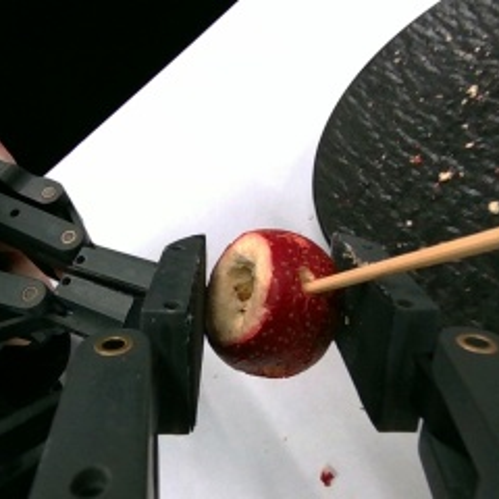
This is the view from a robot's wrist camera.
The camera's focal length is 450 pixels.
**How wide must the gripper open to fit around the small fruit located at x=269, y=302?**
0.025 m

